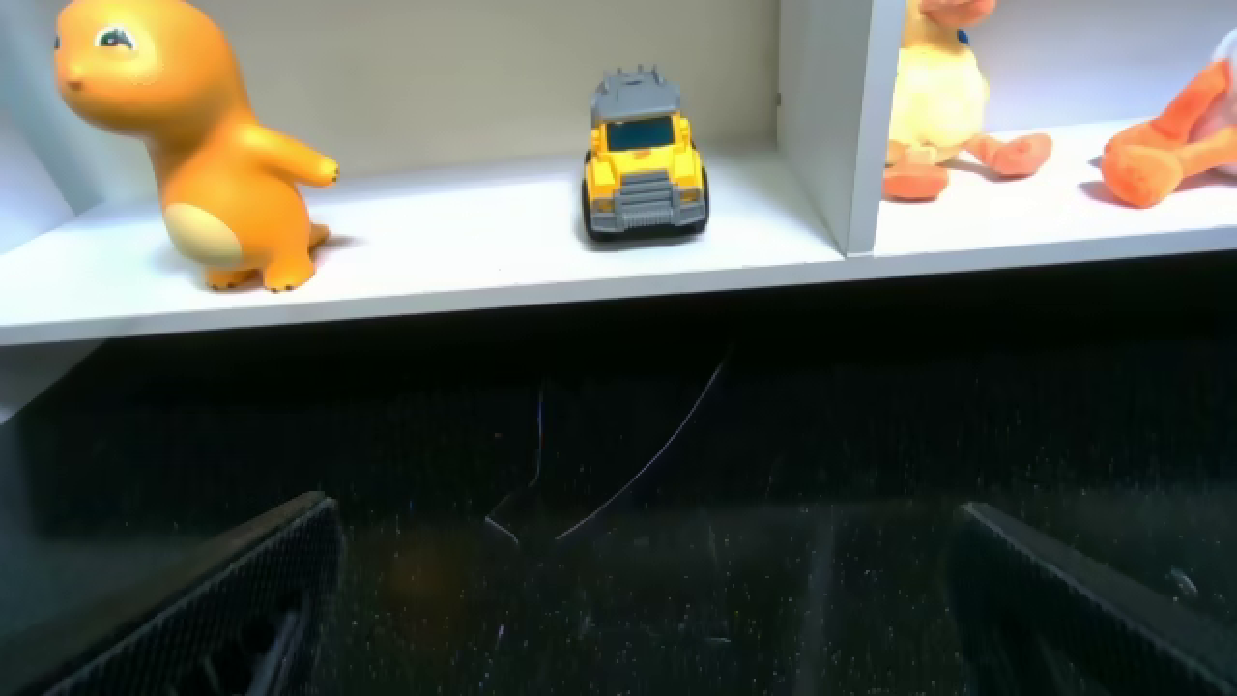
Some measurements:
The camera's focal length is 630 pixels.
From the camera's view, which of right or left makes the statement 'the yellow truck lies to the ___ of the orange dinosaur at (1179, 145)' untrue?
right
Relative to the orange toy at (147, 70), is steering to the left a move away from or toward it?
toward
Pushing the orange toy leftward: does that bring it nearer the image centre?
no
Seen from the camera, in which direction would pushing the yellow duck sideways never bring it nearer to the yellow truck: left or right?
right
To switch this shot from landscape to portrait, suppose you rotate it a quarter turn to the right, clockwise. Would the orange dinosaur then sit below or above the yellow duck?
below
